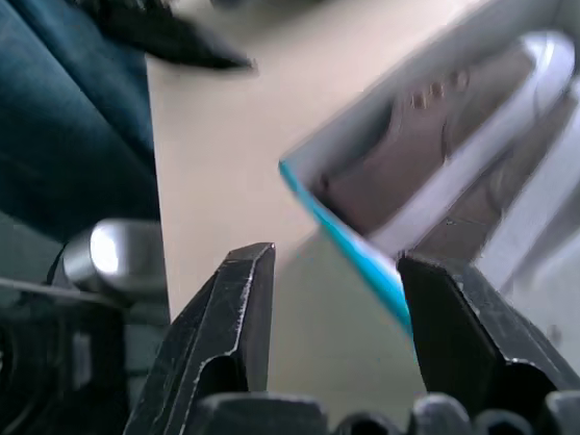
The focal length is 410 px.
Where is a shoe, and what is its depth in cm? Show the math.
Position in the image: (497, 221)
Edge pixels: (511, 149), (566, 199)
Apparent size = √((566 - 511)² + (199 - 149)²) = 74 px
Actual size ≈ 3.8 cm
Depth = focal length · actual size / apparent size = 410 · 3.8 / 74 = 21.1 cm
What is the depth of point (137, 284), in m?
0.41
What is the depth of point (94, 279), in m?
0.39
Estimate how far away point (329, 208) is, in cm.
22.5
